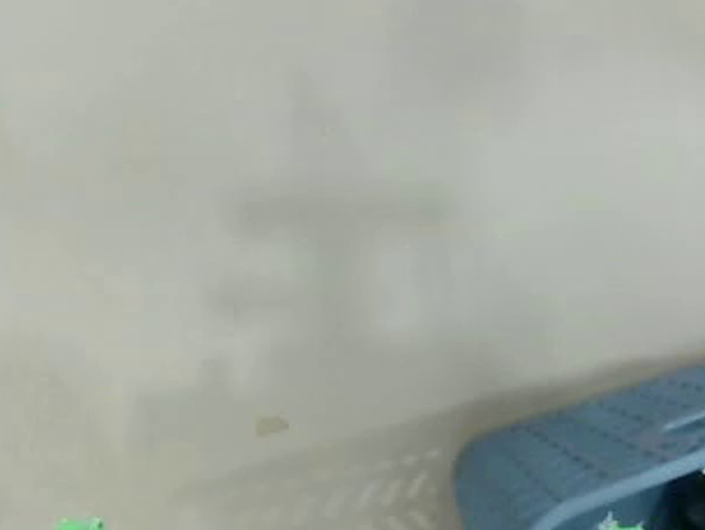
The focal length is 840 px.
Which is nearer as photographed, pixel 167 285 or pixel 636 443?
pixel 636 443

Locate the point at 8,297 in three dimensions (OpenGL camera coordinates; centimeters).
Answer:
(-14.1, -1.2, -32.4)

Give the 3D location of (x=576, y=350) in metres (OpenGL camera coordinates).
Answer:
(0.094, -0.036, -0.341)

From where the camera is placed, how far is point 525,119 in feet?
1.111

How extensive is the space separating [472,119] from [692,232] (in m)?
0.109

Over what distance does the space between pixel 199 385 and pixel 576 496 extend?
16.8 cm

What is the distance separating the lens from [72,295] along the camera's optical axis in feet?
1.069

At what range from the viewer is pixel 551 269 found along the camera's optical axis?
0.340 metres

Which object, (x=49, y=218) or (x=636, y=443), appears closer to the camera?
(x=636, y=443)

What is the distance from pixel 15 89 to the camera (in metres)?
0.324

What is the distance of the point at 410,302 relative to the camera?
33.6 cm

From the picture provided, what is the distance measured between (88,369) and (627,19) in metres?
0.270

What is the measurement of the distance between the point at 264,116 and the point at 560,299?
0.142m

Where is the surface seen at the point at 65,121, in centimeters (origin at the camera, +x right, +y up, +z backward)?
(-11.7, 5.9, -32.5)

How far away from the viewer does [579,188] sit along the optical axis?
13.40 inches

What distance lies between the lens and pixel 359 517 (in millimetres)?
335

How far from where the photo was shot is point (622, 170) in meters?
0.342

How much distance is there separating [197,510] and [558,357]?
162 millimetres

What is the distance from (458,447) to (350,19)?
18.1cm

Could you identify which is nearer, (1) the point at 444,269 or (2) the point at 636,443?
(2) the point at 636,443

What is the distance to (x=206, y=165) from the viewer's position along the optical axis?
330 mm
